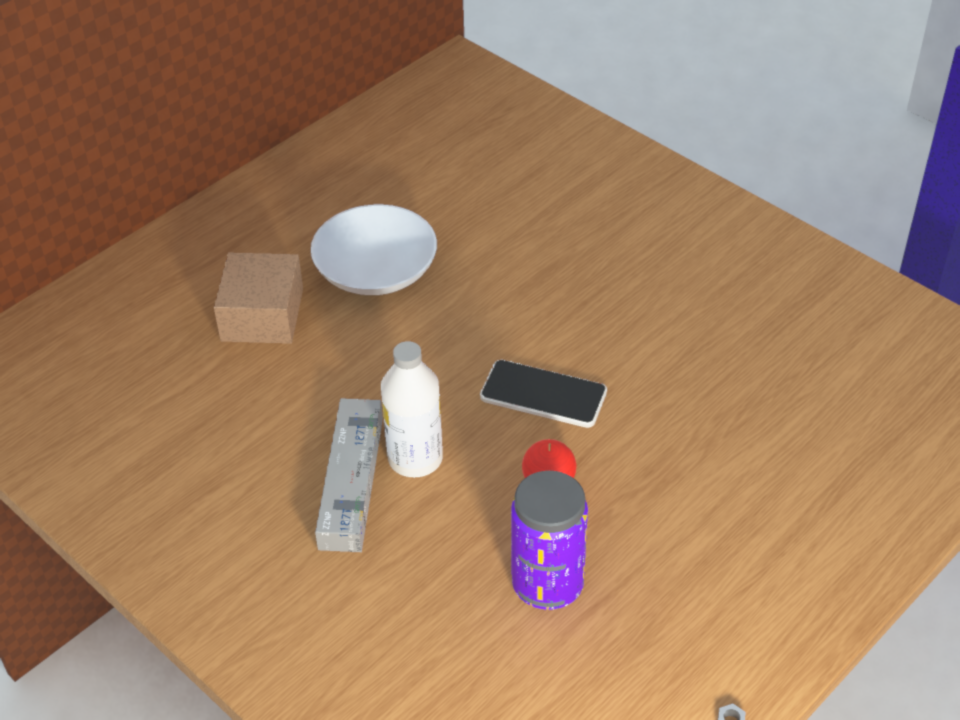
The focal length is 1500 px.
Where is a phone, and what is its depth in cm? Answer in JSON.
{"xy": [544, 393], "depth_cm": 179.5}
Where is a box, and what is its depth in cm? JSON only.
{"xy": [259, 298], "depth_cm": 184.1}
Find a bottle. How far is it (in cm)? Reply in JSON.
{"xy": [411, 413], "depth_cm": 164.0}
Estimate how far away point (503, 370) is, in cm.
182.2
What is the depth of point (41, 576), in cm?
224.4
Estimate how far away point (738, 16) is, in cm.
354.1
